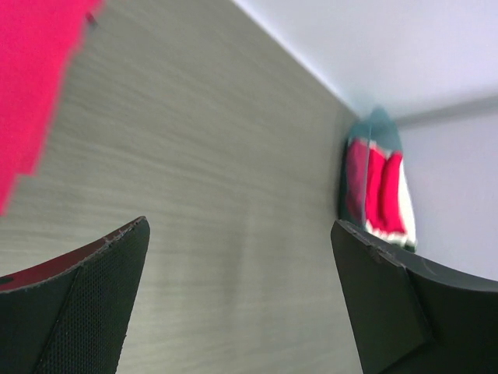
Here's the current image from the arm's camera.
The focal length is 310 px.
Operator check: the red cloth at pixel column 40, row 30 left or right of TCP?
Left
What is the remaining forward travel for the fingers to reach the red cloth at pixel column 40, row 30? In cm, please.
22.9 cm
